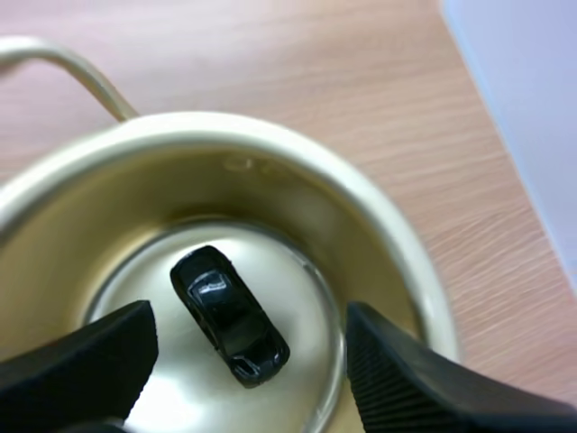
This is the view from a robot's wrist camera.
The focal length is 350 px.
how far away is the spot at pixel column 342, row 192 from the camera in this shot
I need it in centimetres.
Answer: 12.7cm
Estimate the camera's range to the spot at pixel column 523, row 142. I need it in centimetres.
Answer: 20.8cm
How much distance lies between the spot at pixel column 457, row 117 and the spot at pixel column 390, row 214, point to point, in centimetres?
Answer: 13.5cm
